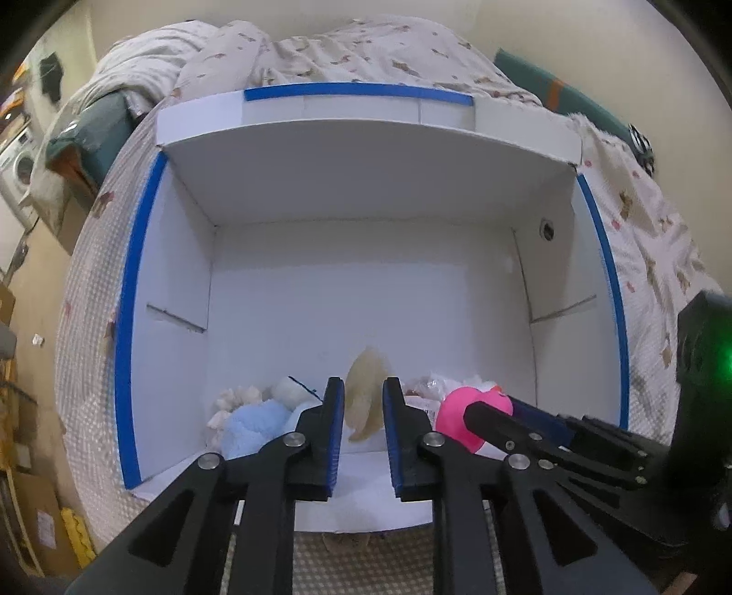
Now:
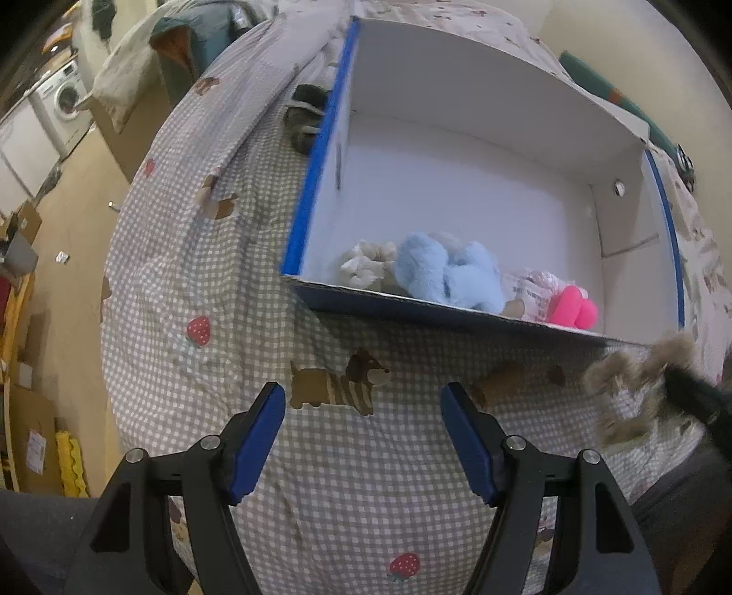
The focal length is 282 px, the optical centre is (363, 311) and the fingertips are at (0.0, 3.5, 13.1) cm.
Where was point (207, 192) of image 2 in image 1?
[109, 341]
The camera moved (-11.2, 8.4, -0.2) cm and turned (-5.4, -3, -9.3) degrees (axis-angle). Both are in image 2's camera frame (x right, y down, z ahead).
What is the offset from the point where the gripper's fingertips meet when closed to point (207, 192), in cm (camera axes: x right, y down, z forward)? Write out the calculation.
Same point in image 1: (109, 341)
Lens distortion: too large to triangulate
Estimated depth ≈ 23.0 cm
Right of the camera ≈ -15.4 cm
Down from the camera ≈ -11.8 cm
From the fingertips = (right, down, depth) − fingertips = (-15.4, -11.8, 23.0) − (0.0, 3.5, 13.1) = (-15.4, -15.3, 9.9) cm
Is that point where the fingertips would close? no
